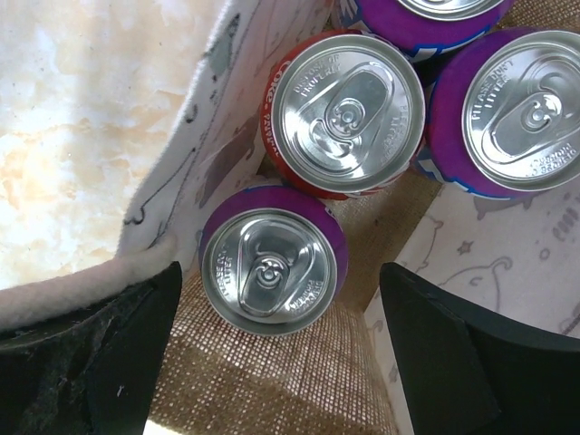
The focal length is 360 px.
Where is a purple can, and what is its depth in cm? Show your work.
Position in the image: (275, 253)
Edges: (262, 186), (285, 334)
Apparent size = √((285 - 262)² + (334 - 186)²) = 150 px
True size ≈ 6.1 cm
Distance from the camera = focal length × true size / apparent size = 360 × 6.1 / 150 = 14.6 cm
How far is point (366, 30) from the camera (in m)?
0.14
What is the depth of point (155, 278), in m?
0.12
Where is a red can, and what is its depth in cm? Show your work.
Position in the image: (343, 108)
Edges: (261, 114), (424, 114)
Apparent size = 424 - 261 = 163 px
True size ≈ 5.8 cm
Distance from the camera = focal length × true size / apparent size = 360 × 5.8 / 163 = 12.8 cm
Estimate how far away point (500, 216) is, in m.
0.17
